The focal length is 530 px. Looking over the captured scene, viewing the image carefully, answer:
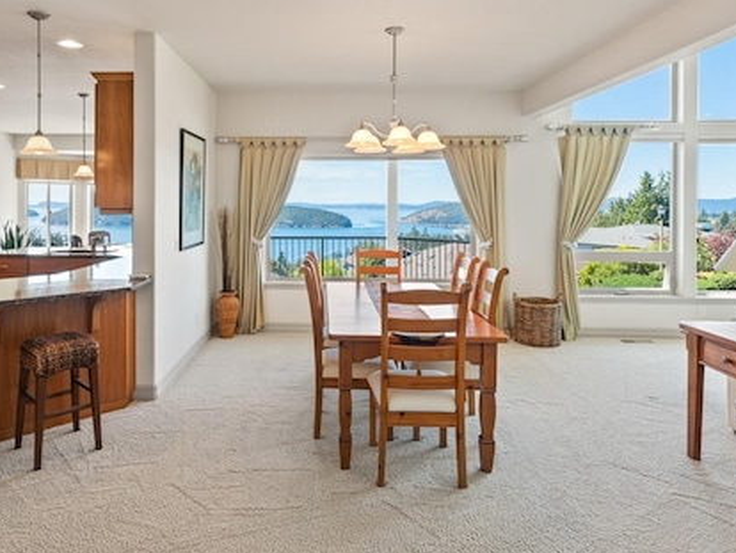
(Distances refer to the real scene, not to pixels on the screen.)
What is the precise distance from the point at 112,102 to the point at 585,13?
3.48 meters

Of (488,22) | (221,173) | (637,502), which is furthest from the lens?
(221,173)

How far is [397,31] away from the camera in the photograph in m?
3.66

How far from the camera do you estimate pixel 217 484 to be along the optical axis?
2.67m

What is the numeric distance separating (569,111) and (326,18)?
11.5 ft

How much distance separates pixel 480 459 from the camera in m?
3.00

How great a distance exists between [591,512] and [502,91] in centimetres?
446

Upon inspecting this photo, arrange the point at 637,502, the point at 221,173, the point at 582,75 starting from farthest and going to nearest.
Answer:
the point at 221,173 > the point at 582,75 > the point at 637,502

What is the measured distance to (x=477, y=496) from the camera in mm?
2718

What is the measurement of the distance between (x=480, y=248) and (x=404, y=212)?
36.2 inches

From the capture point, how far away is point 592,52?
4.35 metres

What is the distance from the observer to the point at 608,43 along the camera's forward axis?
411cm

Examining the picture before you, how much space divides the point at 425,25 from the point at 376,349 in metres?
2.25

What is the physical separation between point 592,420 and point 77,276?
357 cm

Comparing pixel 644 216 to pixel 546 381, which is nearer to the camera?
pixel 546 381

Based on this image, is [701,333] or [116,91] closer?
[701,333]

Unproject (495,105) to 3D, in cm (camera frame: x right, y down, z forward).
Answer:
(137, -189, 588)

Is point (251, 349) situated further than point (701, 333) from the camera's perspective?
Yes

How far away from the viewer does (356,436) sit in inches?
130

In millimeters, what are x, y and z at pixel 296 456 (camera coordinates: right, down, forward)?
(-413, 980, 3004)

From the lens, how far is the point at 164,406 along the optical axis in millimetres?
3635

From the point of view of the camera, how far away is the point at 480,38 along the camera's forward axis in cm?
393

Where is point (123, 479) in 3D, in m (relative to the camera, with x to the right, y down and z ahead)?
(-1.24, 1.02, 2.66)
